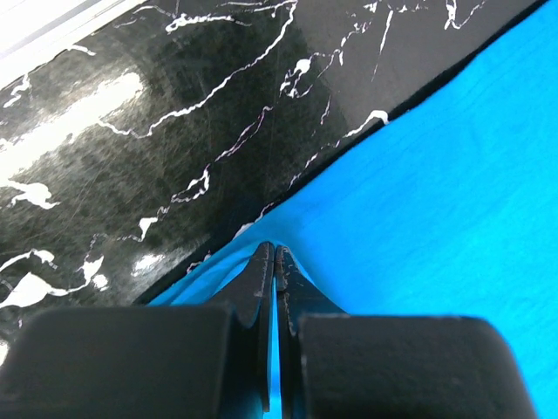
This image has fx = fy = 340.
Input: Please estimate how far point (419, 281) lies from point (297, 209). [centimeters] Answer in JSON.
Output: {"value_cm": 10.1}
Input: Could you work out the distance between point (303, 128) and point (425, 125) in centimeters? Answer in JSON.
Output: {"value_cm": 6.9}
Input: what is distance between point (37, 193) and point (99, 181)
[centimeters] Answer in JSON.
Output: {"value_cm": 2.6}
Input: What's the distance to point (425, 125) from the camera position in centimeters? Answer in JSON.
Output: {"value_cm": 18.3}
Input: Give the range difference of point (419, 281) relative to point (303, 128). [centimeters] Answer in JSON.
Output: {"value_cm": 5.1}
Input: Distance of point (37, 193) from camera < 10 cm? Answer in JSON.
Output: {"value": false}
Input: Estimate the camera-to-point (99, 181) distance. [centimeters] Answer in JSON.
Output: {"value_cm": 15.1}
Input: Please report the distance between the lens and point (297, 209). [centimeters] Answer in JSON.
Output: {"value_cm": 18.0}
